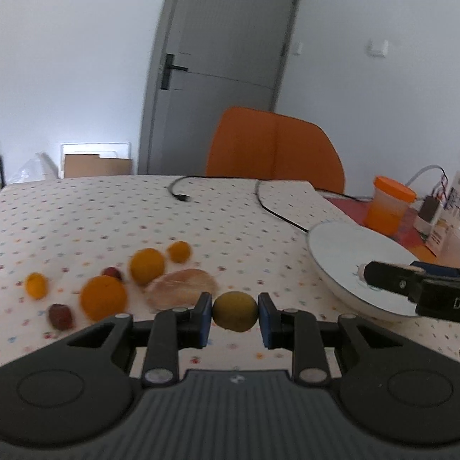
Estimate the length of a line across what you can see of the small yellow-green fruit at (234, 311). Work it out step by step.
True size ≈ 2.1 cm
Opposite edges: (230, 329), (240, 291)
Size in the image = sqrt((240 - 230)^2 + (329 - 291)^2) = 39 px
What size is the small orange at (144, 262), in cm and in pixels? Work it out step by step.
True size ≈ 3.1 cm
Opposite edges: (137, 251), (155, 278)
Size in the image = sqrt((155 - 137)^2 + (278 - 251)^2) = 32 px
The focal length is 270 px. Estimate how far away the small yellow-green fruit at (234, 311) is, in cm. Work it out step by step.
Distance = focal length * true size / size in the image = 270 * 2.1 / 39 = 14.5 cm
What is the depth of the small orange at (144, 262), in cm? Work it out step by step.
Distance = focal length * true size / size in the image = 270 * 3.1 / 32 = 26.2 cm
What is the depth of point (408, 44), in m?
0.70
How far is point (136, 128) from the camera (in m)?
1.48
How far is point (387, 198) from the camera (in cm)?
47.3
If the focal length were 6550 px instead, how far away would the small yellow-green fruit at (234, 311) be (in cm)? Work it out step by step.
Distance = focal length * true size / size in the image = 6550 * 2.1 / 39 = 352.7 cm
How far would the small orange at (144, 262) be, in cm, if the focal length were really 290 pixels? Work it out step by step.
Distance = focal length * true size / size in the image = 290 * 3.1 / 32 = 28.1 cm
